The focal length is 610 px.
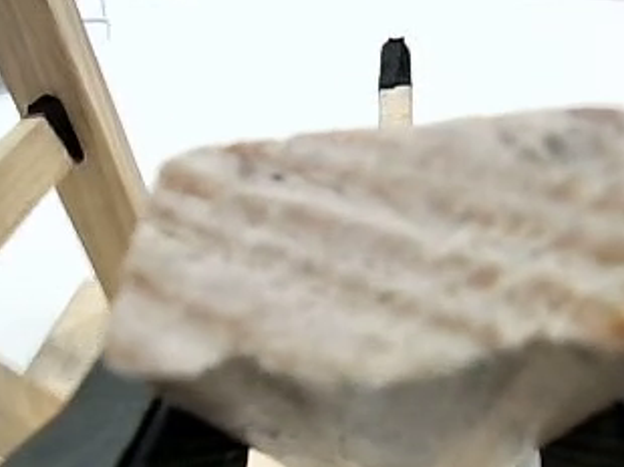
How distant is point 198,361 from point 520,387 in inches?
1.22

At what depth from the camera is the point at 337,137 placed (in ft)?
0.206

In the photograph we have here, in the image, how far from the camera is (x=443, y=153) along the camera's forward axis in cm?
5.9

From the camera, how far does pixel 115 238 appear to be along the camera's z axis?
0.278m

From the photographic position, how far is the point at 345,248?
0.057 metres

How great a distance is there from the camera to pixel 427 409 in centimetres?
5.9

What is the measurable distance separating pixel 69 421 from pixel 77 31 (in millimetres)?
213

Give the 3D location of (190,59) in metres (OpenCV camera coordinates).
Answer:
(-0.118, -0.171, 0.629)

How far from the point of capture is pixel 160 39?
0.674m

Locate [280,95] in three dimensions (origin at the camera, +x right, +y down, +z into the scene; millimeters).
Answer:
(-26, -123, 558)

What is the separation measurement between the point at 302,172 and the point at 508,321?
0.082ft

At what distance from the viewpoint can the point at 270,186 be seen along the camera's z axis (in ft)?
0.203

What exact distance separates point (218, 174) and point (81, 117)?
8.34 inches

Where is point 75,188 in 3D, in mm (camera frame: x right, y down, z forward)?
(-99, -19, 274)

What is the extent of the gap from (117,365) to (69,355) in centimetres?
31.0

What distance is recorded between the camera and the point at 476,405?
60mm

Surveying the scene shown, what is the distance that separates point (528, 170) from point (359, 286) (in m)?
0.019

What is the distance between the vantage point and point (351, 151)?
0.202ft
